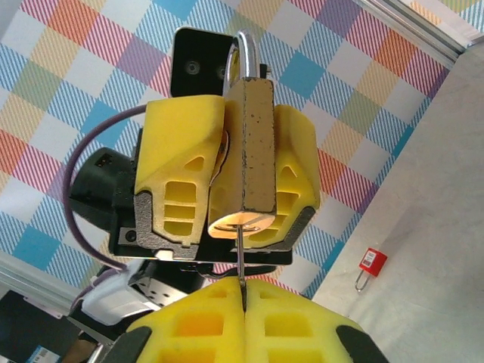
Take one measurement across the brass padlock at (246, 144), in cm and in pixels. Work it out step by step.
Real size: about 5.8 cm
Edge pixels: (241, 226), (254, 41)
Size in the image = sqrt((254 - 241)^2 + (226 - 41)^2) = 185 px
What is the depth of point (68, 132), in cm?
70.3
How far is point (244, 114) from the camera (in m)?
0.08
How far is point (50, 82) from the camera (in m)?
0.69
